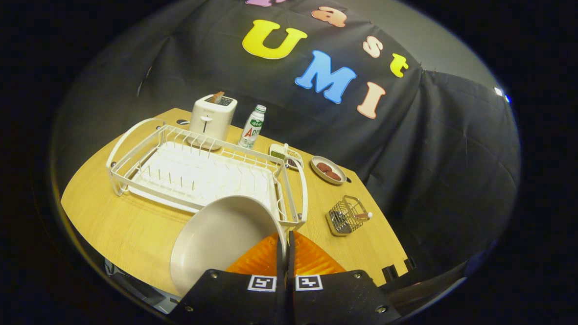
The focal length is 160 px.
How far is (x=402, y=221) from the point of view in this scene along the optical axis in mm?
839

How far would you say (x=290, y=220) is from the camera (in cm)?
39.5

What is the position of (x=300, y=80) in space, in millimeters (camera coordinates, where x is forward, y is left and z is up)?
(745, -62, 503)

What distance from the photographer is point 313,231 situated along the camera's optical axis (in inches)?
15.15

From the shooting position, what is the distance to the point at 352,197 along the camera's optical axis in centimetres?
42.3

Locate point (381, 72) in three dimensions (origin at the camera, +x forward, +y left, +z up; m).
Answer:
(0.764, -0.612, 0.695)

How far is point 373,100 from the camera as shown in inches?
34.60

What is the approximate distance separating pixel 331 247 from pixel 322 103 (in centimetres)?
81.4

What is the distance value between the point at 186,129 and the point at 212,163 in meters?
0.264

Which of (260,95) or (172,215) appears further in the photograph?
(260,95)

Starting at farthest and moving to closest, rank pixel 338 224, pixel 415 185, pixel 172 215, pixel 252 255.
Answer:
pixel 415 185
pixel 338 224
pixel 172 215
pixel 252 255

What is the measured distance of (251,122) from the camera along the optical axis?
50.7 centimetres

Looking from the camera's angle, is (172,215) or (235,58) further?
(235,58)

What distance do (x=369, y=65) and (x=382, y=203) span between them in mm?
1120

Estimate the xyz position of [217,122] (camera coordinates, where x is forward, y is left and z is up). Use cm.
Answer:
(41.5, 20.4, 13.5)

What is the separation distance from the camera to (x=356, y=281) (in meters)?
0.052

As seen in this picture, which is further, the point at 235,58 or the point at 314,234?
the point at 235,58

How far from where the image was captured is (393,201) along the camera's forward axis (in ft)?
3.175

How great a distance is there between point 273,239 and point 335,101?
3.024ft

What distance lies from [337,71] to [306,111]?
34.3 centimetres

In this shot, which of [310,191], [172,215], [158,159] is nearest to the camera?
[172,215]

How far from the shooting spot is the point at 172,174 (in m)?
0.316

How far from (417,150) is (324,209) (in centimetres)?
93.4
